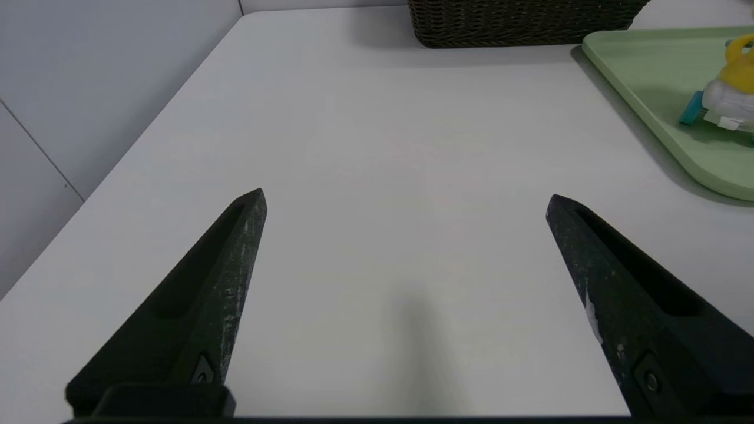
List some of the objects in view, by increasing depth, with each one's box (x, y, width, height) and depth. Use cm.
- yellow and white toy: [679, 34, 75, 99]; 26.8 cm
- green tray: [583, 26, 171, 174]; 36.3 cm

